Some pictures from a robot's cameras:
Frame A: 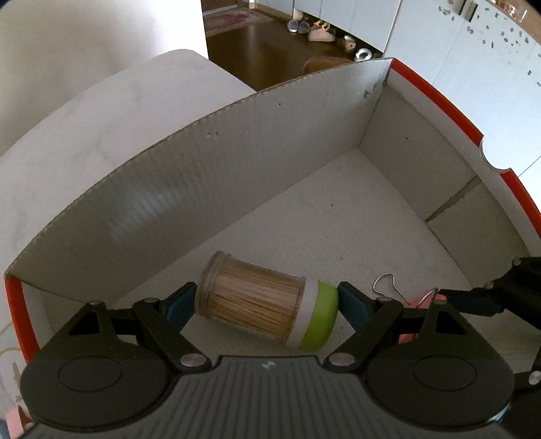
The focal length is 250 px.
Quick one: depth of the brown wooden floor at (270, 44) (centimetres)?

roughly 164.0 cm

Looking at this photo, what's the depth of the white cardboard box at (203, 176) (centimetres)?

roughly 13.0 cm

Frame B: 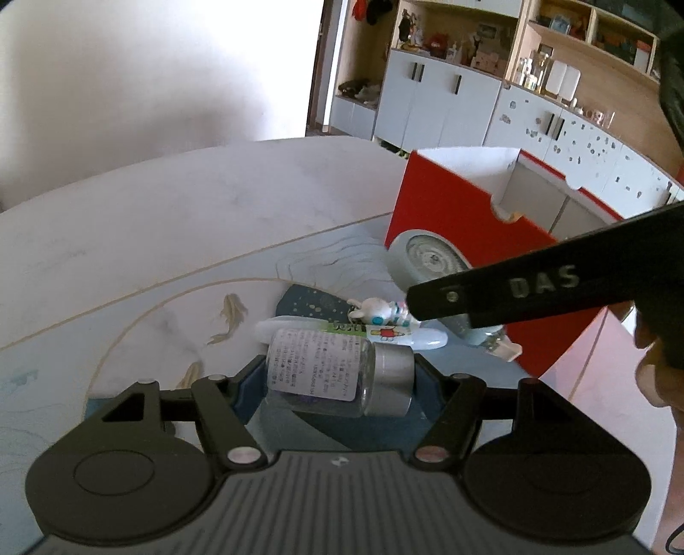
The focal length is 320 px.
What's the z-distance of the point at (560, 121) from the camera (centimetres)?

roughly 129.2 cm

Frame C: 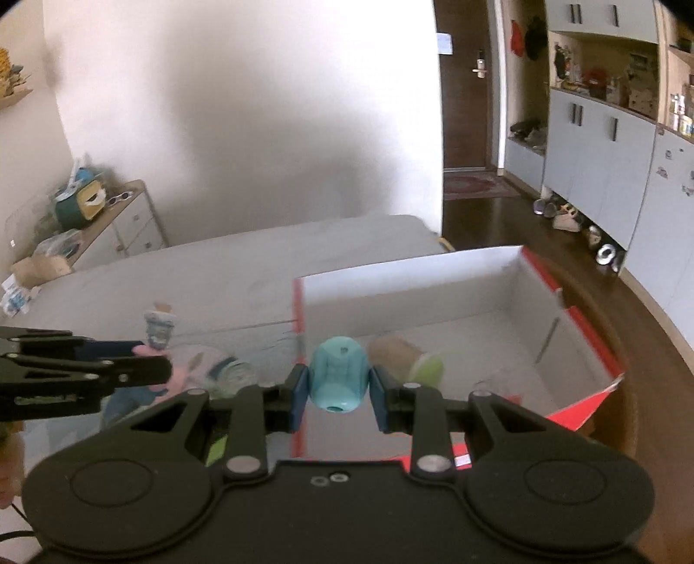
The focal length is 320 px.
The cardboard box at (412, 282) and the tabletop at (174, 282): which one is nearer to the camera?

the cardboard box

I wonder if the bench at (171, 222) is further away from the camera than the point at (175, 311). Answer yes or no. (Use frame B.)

yes

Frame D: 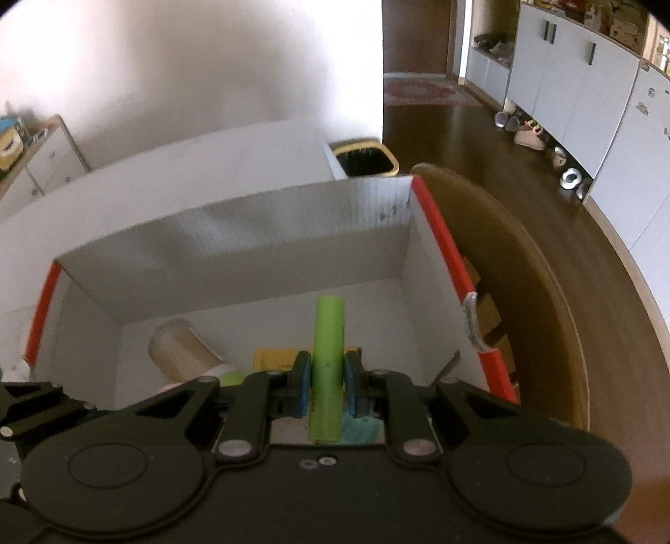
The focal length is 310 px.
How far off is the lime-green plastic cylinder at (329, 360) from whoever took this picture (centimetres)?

roughly 12.6 cm

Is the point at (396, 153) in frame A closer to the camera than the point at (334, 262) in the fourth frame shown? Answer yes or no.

yes

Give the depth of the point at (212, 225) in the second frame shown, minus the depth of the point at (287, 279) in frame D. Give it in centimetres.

7.9 cm

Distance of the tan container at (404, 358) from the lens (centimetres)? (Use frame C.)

roughly 32.8 cm

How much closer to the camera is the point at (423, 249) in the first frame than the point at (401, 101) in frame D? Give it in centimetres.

181.4 cm

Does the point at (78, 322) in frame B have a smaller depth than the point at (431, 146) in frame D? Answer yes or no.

yes

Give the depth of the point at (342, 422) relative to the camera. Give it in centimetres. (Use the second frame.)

roughly 18.8 cm

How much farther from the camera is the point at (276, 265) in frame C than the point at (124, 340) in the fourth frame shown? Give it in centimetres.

27.8 cm

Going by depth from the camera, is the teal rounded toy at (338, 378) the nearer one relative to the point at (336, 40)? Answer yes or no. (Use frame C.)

yes

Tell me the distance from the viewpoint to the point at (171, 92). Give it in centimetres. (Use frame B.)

roughly 82.3 cm

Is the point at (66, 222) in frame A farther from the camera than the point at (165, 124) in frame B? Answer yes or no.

no

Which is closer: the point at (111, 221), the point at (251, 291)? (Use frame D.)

the point at (251, 291)

